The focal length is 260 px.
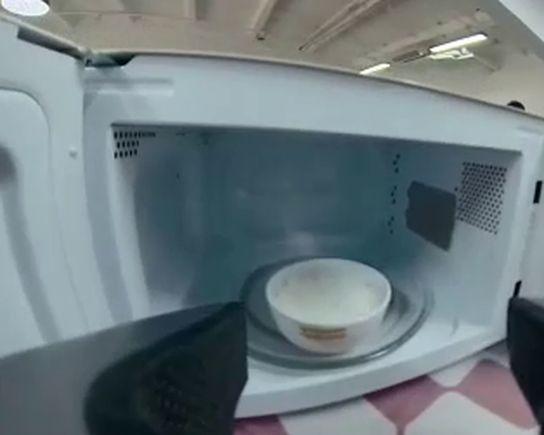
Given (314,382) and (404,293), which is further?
(404,293)

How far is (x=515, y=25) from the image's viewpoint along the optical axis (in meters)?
1.152

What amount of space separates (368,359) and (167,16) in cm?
676.0

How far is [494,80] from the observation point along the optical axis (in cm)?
330.2

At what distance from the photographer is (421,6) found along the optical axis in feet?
9.502

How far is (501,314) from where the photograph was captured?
0.187 meters

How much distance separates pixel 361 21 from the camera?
3.946 m

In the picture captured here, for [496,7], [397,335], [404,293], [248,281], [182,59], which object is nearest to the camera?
[182,59]

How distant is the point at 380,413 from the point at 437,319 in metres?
0.107

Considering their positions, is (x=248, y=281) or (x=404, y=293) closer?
(x=404, y=293)

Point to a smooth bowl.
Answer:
(326, 300)

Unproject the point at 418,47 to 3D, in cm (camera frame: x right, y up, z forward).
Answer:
(272.5, 345.5, 397.7)

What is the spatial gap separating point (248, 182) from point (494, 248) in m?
0.332

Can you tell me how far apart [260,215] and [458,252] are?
28.3 centimetres

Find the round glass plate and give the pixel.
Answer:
(411, 328)

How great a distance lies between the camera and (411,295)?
271 millimetres

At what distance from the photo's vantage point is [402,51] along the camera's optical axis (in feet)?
14.164

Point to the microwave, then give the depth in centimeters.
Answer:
[333, 97], 13.0 centimeters

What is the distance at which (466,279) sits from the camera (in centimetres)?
21.9

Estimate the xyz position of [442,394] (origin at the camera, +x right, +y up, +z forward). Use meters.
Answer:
(0.138, -0.172, 0.187)
